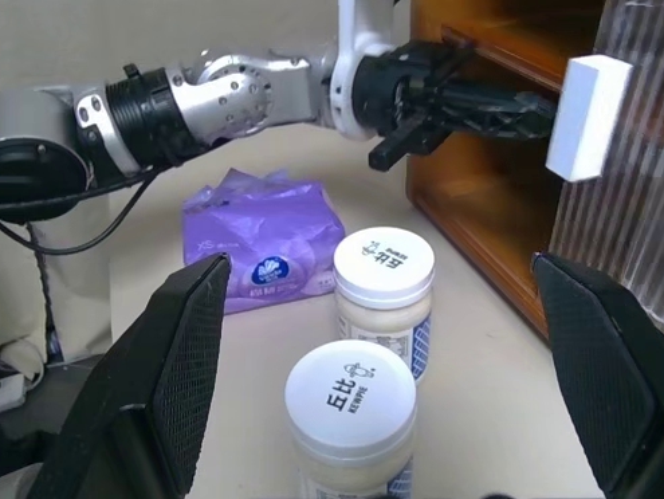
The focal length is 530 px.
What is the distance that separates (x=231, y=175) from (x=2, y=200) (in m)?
0.151

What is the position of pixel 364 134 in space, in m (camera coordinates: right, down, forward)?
(0.021, -0.073, 0.335)

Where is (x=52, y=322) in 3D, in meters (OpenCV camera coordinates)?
(-0.604, 0.158, 1.147)

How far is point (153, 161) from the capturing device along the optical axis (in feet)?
1.111

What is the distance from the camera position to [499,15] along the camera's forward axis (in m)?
0.356

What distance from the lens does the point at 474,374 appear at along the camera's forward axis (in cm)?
30.6

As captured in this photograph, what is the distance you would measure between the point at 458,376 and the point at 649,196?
0.144 meters

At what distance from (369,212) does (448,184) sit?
7.0 cm

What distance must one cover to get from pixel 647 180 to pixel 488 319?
0.487ft

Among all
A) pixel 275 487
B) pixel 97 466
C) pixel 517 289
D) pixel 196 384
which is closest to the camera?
pixel 97 466

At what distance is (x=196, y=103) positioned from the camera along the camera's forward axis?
0.323 meters

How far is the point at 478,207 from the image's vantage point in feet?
1.364

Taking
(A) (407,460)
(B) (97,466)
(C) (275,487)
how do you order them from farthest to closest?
(C) (275,487), (A) (407,460), (B) (97,466)

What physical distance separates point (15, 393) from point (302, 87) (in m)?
1.043

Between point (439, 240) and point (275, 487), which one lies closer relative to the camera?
point (275, 487)

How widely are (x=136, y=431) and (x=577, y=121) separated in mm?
215

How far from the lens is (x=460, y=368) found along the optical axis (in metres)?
0.310

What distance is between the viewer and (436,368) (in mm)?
311

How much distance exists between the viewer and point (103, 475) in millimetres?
65

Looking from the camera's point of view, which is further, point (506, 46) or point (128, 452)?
point (506, 46)

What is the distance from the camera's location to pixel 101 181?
0.333m

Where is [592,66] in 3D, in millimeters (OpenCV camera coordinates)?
(105, -74, 208)
